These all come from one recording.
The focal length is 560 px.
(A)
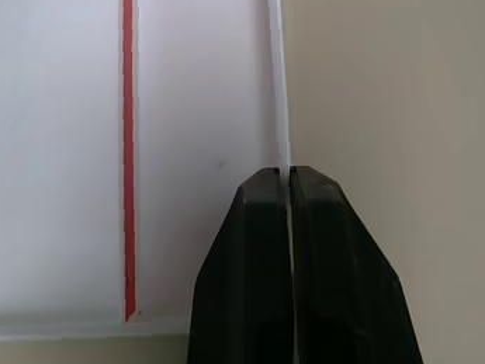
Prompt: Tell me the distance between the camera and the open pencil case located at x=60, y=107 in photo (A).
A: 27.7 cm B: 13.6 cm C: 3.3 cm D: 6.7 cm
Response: B

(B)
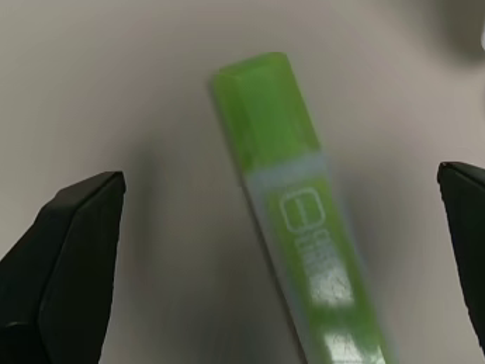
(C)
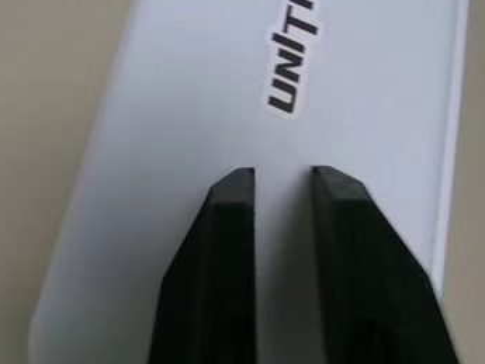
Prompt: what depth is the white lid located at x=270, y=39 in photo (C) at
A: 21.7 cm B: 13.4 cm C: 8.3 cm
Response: B

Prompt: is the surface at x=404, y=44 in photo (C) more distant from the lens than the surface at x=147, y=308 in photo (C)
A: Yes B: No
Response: A

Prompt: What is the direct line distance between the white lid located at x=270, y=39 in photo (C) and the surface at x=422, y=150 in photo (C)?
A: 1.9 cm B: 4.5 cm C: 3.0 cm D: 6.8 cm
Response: B

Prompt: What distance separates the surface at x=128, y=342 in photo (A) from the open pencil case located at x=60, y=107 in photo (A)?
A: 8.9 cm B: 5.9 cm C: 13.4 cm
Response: B

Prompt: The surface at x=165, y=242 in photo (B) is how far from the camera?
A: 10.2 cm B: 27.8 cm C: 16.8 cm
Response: C

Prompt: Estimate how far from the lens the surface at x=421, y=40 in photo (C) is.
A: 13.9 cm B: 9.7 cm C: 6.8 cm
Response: A

